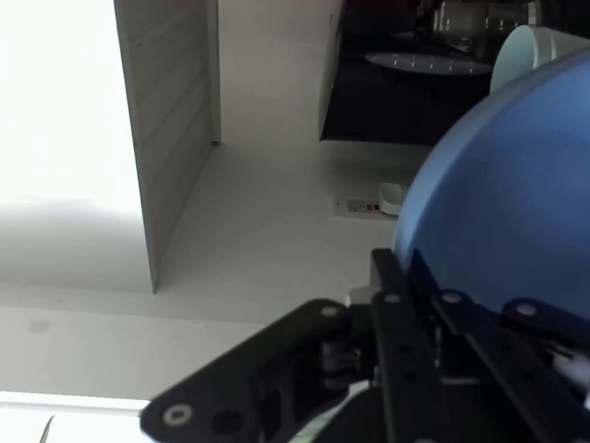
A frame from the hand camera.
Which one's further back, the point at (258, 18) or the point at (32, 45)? the point at (258, 18)
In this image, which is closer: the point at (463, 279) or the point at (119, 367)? the point at (463, 279)
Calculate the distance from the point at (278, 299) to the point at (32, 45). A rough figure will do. 0.29 m
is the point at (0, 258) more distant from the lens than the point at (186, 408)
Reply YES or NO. YES
